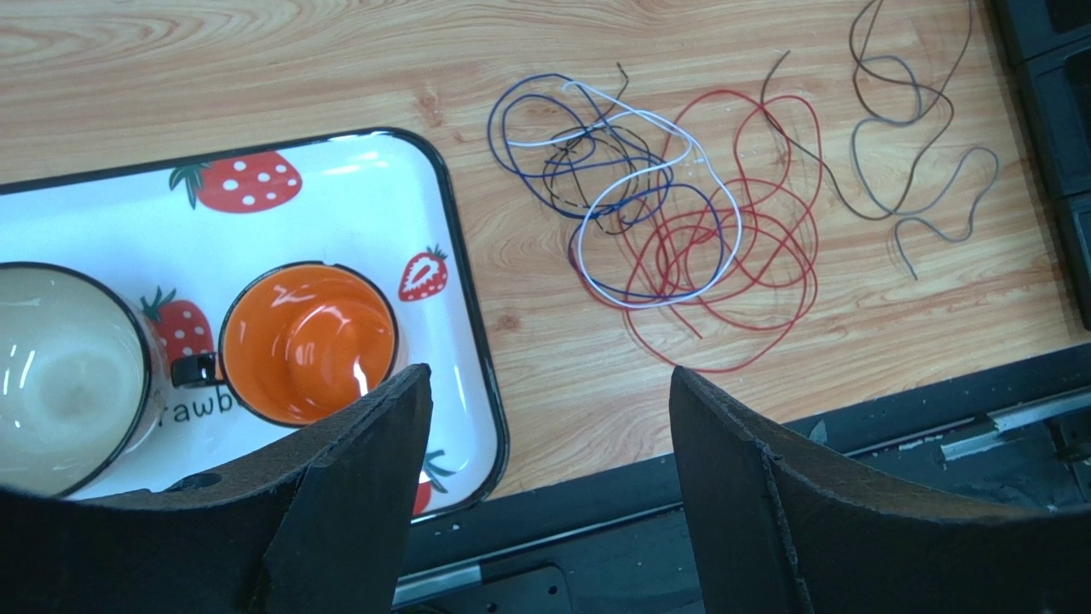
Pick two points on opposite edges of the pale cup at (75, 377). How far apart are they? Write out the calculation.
Actual span ≈ 11.4 cm
Endpoints: (75, 273), (75, 490)
Span in pixels = 490 - 273 = 217 px
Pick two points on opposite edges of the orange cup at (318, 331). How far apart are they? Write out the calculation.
Actual span ≈ 8.8 cm
Endpoints: (246, 406), (368, 280)
Span in pixels = √((368 - 246)² + (406 - 280)²) = 175 px
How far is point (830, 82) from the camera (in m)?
0.466
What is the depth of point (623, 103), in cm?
43.3
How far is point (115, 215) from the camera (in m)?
0.360
